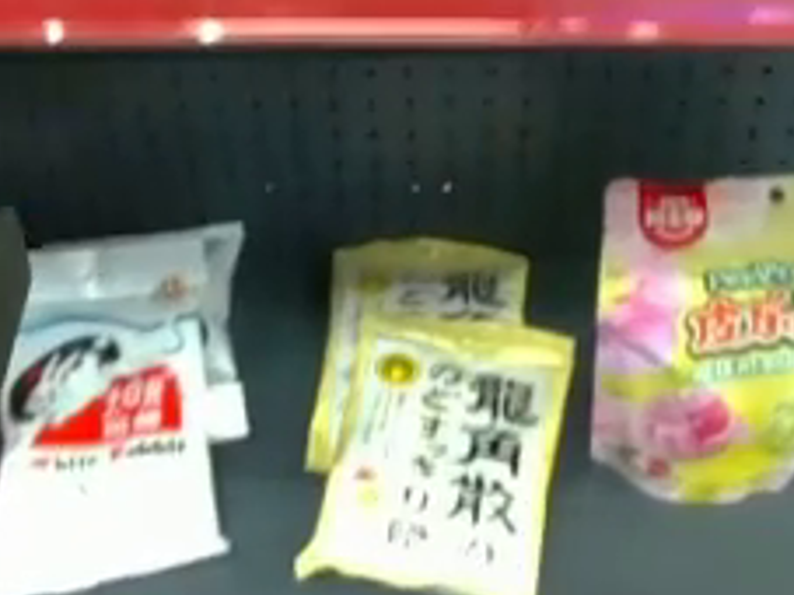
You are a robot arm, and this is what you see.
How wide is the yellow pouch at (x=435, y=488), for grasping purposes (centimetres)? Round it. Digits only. 12
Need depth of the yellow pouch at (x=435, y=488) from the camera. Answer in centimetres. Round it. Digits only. 66
